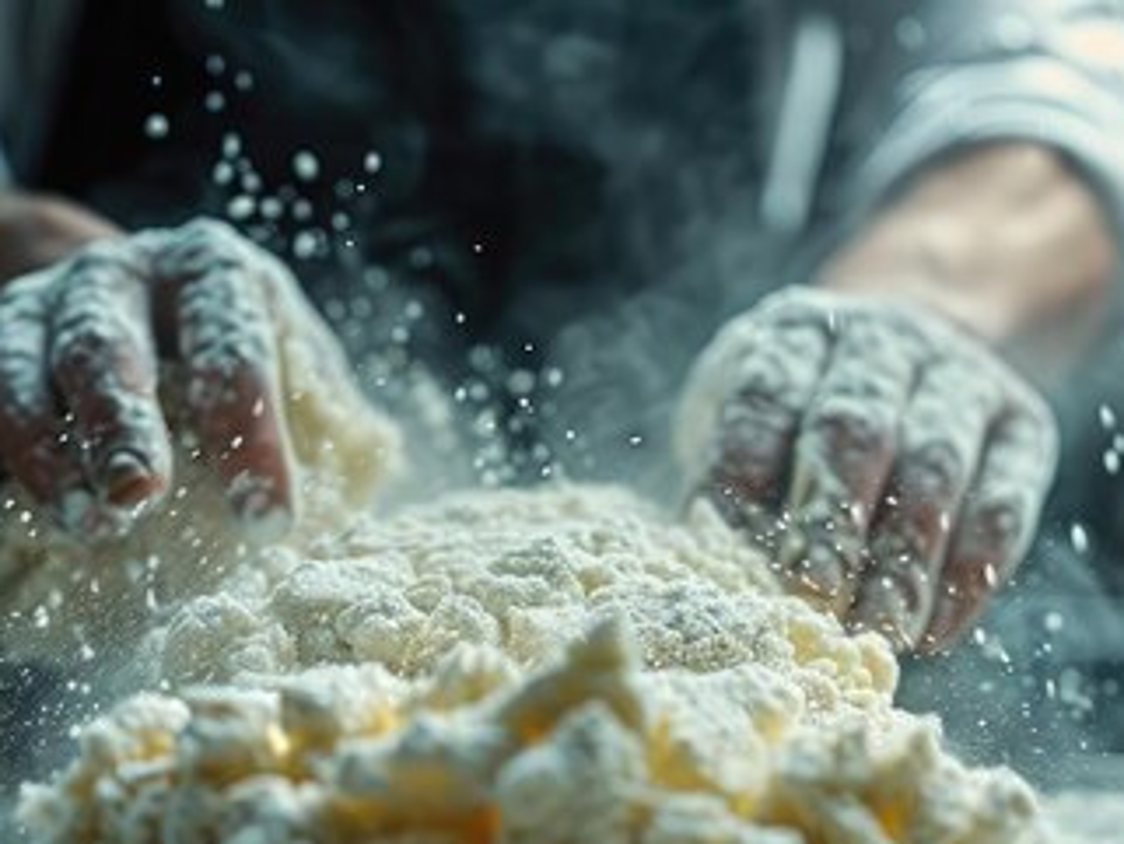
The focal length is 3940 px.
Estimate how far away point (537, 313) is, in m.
1.761
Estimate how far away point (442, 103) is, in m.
1.769
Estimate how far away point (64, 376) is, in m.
1.256
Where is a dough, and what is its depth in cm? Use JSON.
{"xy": [509, 772], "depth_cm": 94.9}
